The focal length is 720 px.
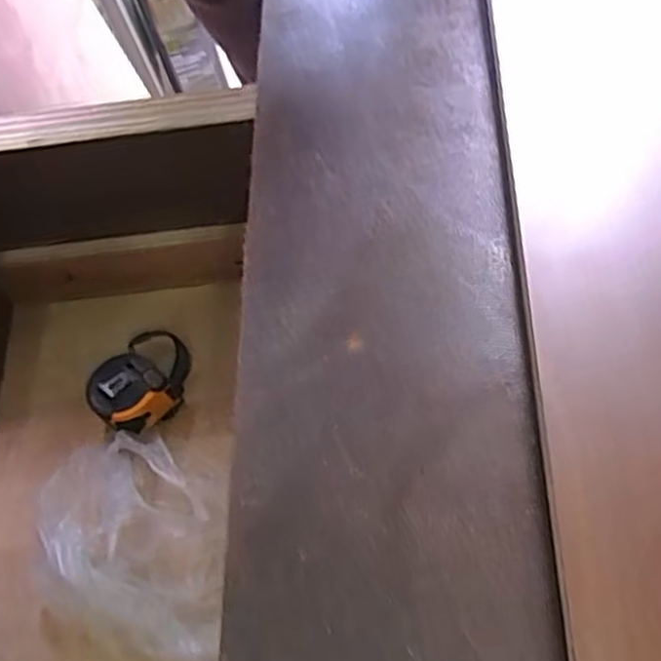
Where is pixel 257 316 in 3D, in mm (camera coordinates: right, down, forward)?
(-41, -6, 427)

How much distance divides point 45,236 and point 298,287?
337 millimetres

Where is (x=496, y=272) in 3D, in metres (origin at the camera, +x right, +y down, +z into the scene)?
(0.097, -0.031, 0.419)

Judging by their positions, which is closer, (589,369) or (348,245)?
(589,369)

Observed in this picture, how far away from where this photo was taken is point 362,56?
538 mm

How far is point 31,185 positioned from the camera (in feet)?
2.237

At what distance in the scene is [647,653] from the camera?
0.899 ft

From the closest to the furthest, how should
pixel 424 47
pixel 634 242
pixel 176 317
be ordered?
pixel 634 242, pixel 424 47, pixel 176 317

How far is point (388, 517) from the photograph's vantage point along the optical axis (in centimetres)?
34.9

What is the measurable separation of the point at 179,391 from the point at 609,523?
0.374 meters

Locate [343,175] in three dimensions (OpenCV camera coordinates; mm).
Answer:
(10, -95, 481)

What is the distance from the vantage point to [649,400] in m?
0.338

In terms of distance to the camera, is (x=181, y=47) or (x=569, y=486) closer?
(x=569, y=486)

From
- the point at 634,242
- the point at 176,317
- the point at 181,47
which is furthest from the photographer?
the point at 181,47

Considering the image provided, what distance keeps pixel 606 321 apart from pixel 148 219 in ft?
1.677

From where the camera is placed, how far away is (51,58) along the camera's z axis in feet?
2.510

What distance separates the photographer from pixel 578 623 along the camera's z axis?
0.938 ft

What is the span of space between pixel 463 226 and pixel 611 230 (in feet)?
0.284

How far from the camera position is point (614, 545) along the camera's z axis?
302 millimetres

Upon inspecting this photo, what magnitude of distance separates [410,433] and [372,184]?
174mm

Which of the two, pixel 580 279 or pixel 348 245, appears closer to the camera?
pixel 580 279

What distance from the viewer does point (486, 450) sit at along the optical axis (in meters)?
0.360

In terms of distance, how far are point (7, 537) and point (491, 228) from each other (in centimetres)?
42.8
